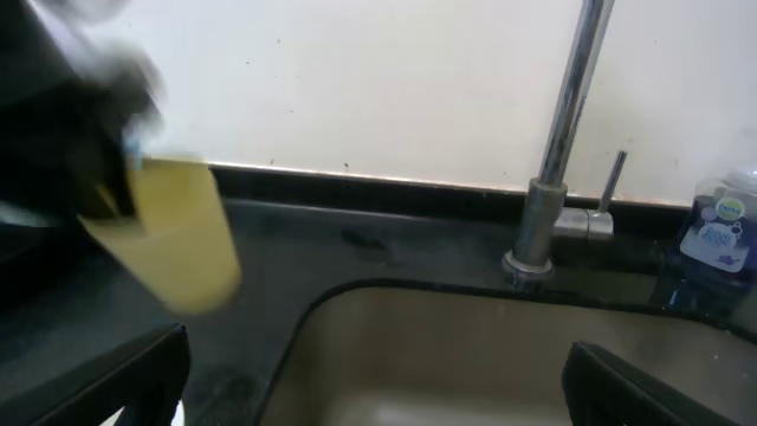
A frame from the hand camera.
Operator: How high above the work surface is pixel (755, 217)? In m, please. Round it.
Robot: Its height is 0.08 metres.
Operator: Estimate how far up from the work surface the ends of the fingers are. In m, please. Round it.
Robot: The tips are 0.17 metres up.
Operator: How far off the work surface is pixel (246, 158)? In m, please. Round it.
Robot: Its height is 0.06 metres.
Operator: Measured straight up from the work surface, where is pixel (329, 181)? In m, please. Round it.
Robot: Its height is 0.04 metres.
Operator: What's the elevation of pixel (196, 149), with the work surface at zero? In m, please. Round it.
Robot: It's 0.07 metres up.
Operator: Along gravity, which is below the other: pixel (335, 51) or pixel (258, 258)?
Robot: Pixel (258, 258) is lower.
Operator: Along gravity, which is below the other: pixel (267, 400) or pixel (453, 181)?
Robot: Pixel (267, 400) is lower.
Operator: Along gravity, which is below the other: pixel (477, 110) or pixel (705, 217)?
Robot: Pixel (705, 217) is lower.
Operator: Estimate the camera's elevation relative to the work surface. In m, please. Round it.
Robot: The camera is at 0.24 metres.
